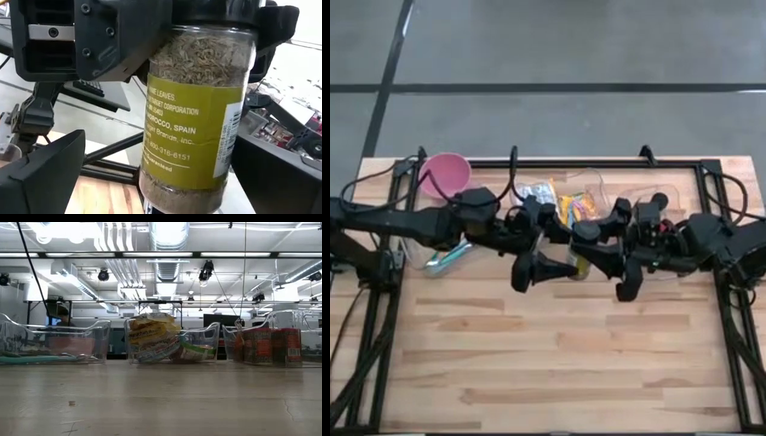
Camera frame vertical offset sign from the gripper axis for the spice jar at (196, 113)	up
the spice jar at (196, 113) left/right from fingers (meters; count right as positive)	+0.01
